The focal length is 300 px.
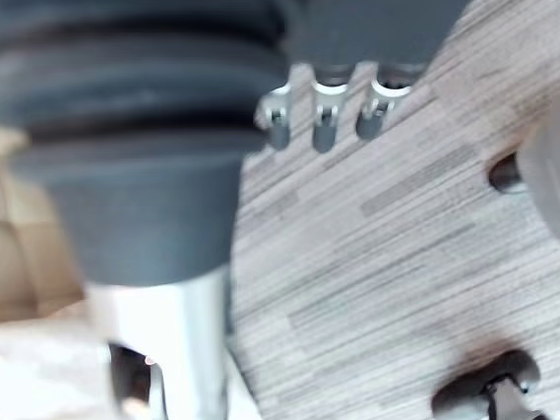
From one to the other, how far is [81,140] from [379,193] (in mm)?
548

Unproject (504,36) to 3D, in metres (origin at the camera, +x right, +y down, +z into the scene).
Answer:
(0.383, -0.296, 0.513)

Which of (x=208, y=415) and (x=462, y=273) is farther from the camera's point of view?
(x=462, y=273)

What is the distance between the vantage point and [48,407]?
0.388 meters

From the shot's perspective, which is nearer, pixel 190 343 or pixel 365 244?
pixel 190 343

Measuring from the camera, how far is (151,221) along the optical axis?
0.260 ft

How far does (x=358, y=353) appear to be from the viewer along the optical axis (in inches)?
22.04

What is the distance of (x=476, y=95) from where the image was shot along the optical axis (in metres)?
0.521

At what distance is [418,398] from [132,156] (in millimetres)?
639

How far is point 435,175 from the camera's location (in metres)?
0.534

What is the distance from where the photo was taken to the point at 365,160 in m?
0.579

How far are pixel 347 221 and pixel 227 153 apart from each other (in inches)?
21.19

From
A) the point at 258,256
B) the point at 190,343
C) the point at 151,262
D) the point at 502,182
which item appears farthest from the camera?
the point at 258,256

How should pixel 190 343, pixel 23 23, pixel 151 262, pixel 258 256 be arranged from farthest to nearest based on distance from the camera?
1. pixel 258 256
2. pixel 190 343
3. pixel 151 262
4. pixel 23 23

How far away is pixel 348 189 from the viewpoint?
587 millimetres

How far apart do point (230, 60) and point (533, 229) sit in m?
0.596

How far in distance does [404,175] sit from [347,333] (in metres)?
0.319

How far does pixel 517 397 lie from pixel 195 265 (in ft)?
1.829

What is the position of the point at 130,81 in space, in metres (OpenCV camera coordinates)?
(-0.032, -0.028, 0.064)

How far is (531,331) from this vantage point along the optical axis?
47.1 cm

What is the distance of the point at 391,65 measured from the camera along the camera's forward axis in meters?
0.090

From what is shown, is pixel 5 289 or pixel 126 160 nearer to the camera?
pixel 126 160

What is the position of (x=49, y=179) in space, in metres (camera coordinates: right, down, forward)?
(-0.059, -0.008, 0.075)
